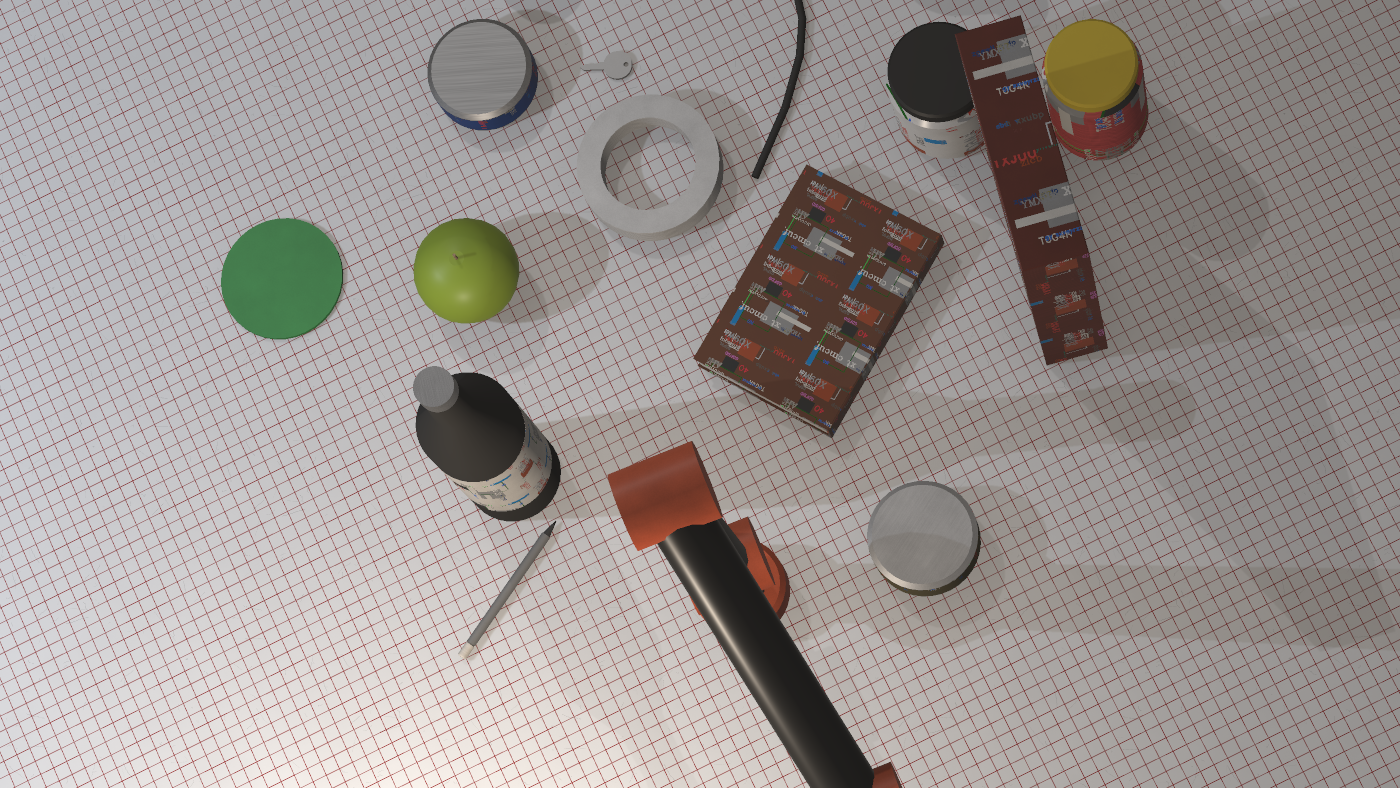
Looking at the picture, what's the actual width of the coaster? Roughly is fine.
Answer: 0.1m
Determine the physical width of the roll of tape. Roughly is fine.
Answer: 0.1m
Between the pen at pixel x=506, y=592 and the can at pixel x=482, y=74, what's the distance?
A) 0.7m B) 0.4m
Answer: B
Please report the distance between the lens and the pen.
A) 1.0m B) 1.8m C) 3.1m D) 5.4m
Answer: C
